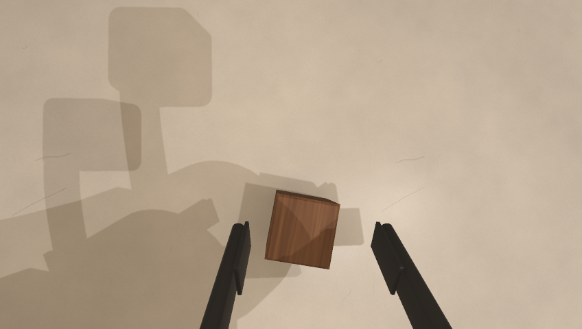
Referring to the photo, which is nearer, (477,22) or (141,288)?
(141,288)

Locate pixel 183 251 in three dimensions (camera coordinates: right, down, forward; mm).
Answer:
(-62, 51, 132)

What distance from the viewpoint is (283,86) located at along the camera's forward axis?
0.463 feet

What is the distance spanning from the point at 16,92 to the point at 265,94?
142 millimetres

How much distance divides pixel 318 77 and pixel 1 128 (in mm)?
184

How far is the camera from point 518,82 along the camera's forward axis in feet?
0.500

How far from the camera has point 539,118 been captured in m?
0.152

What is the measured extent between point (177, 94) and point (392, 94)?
0.437 feet

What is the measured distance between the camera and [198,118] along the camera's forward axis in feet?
0.448

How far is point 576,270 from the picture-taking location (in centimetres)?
14.9

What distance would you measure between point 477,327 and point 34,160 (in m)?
0.281

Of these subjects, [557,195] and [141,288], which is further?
[557,195]

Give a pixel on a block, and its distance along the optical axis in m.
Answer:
(302, 229), 0.107 m

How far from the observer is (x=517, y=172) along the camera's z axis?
5.87 inches

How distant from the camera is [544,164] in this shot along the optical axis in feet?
0.495

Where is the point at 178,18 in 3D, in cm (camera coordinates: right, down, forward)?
(-6.9, -8.9, 13.9)

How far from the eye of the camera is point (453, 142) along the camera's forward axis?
0.483 ft
